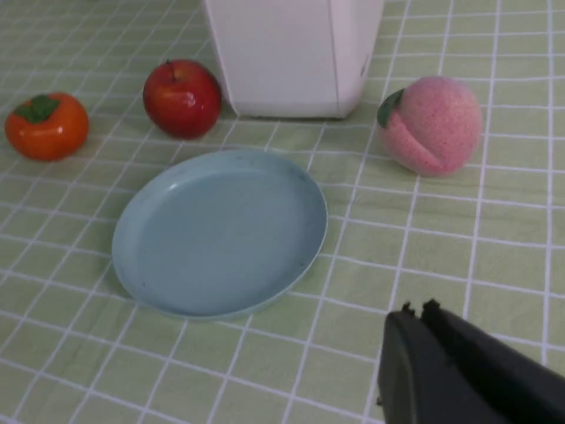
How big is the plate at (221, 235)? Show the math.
Physical size ≈ 18.6 cm
Edge pixels: (111, 246), (326, 222)
Size in the image = sqrt((326 - 111)^2 + (246 - 222)^2) = 216 px
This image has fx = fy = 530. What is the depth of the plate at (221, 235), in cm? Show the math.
Distance from the camera = focal length * physical size / size in the image = 530 * 18.6 / 216 = 45.6 cm
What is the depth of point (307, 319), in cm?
39.1
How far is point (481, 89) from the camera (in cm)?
49.7
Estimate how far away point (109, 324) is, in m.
0.43
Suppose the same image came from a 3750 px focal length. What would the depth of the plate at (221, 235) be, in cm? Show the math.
Distance from the camera = focal length * physical size / size in the image = 3750 * 18.6 / 216 = 322.9 cm
